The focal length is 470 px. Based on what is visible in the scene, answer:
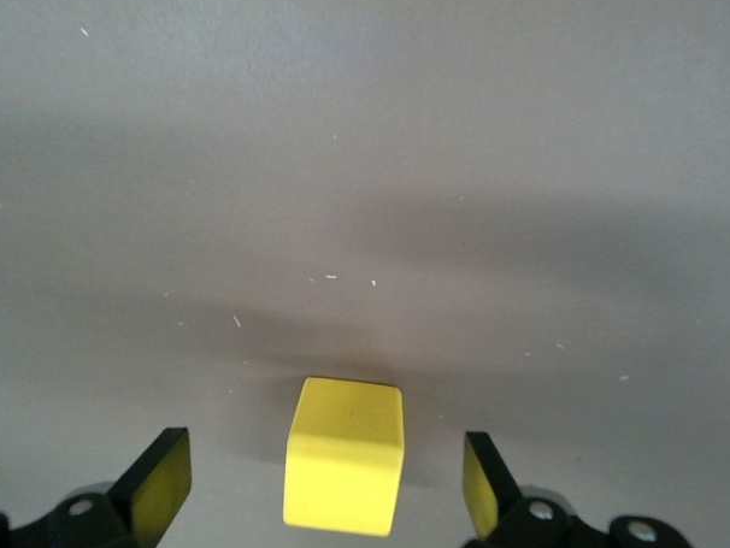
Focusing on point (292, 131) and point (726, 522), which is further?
point (726, 522)

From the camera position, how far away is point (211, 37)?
0.192 m

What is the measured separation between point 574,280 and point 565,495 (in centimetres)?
12.3

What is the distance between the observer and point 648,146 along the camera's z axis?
0.192 metres

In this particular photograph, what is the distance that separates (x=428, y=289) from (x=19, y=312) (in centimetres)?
21.3

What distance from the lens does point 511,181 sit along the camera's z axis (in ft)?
0.659

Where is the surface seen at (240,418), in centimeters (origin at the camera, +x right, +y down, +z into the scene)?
(-6.8, 7.8, 25.2)

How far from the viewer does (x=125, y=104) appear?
204 mm

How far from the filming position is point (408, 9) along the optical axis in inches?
7.21

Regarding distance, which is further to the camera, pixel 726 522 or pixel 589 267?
pixel 726 522

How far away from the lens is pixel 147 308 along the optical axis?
0.771 feet

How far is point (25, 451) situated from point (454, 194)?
0.937 feet

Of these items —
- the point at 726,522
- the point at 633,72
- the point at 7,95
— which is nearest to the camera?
the point at 633,72

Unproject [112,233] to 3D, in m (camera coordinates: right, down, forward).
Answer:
(-0.122, -0.020, 0.224)

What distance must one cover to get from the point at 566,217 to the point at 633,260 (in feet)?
0.121

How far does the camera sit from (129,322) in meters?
0.239

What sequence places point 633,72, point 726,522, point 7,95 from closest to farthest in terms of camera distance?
point 633,72 → point 7,95 → point 726,522

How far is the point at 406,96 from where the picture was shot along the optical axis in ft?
0.635

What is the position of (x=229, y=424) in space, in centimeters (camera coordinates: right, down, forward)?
(-7.4, 8.2, 25.4)

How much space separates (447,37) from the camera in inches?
7.29

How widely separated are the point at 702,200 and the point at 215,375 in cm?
24.3

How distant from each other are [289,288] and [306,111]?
0.082m
